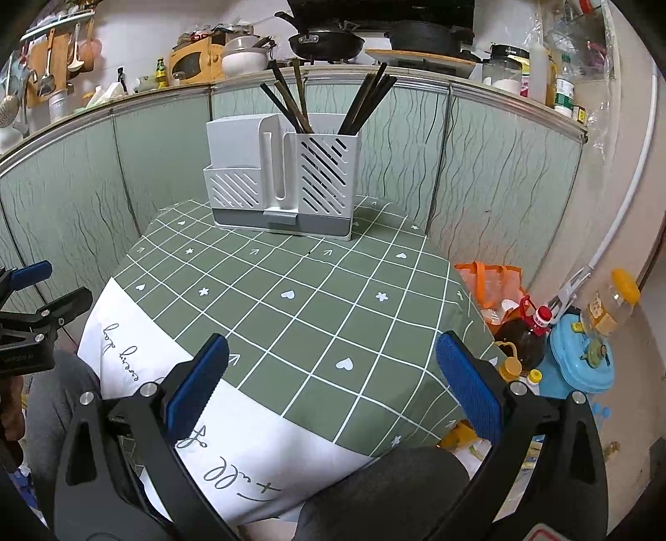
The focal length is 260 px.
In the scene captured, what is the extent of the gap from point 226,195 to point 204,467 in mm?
367

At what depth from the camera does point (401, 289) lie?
1.016 ft

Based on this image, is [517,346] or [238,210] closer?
[238,210]

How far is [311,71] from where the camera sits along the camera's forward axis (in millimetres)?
641

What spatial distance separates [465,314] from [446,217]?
1.741 feet

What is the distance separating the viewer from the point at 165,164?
755mm

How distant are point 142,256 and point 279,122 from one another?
0.320 m

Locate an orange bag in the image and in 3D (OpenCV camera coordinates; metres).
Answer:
(495,283), at (0.484, 0.048, 0.633)

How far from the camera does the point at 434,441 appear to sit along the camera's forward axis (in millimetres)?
251

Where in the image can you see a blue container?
(583, 358)

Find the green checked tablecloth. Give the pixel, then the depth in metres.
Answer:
(300, 299), 0.292 metres

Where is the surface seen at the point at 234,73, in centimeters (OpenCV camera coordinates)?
(-36.5, -73.5, 71.8)

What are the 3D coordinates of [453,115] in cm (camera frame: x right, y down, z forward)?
(33.8, -41.2, 54.8)

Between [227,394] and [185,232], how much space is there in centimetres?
32.1

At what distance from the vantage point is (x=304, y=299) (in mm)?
292

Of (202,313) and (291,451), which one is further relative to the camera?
(202,313)

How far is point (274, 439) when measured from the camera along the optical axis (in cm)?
16.7

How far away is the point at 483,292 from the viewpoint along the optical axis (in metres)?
0.604

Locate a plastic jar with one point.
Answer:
(616, 299)

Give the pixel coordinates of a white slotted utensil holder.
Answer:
(283, 179)

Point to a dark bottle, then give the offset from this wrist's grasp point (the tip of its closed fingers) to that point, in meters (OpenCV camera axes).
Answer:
[525,333], offset (0.452, 0.118, 0.322)

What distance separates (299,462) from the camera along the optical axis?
156 mm

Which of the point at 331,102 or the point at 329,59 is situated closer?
the point at 331,102
